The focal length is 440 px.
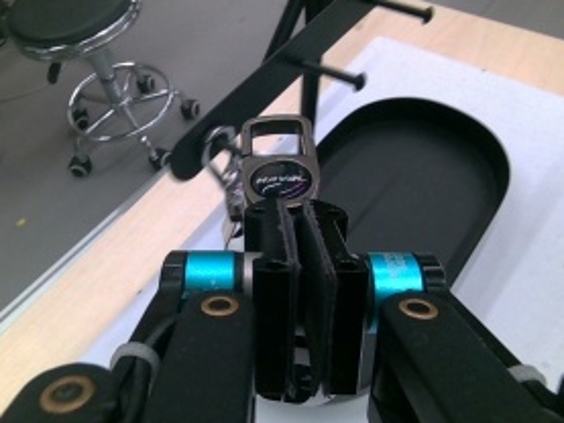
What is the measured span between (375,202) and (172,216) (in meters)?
0.192

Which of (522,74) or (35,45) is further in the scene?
(35,45)

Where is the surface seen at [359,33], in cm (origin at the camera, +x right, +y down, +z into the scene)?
(9.6, -22.4, 56.5)

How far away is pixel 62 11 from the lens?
959mm

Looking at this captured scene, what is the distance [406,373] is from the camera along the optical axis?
0.210ft

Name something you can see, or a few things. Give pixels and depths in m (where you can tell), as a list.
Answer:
- black rack bar [296, 68]: 0.233 m
- metal key tag [279, 169]

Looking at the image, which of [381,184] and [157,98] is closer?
[381,184]

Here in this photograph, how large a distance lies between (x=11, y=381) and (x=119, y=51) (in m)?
1.495

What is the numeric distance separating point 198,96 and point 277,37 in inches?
12.47

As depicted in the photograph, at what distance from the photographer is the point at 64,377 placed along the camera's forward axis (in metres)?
0.057

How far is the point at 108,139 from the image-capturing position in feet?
3.813

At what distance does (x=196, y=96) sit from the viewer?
1433 mm

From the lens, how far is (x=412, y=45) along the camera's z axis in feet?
1.795

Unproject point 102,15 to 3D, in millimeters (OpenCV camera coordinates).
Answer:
(-392, -429, 937)

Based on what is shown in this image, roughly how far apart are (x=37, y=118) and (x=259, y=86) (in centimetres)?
145.8

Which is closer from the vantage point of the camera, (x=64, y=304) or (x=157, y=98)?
(x=64, y=304)

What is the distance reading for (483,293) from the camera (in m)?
0.349

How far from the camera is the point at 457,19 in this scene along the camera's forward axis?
1.872 ft
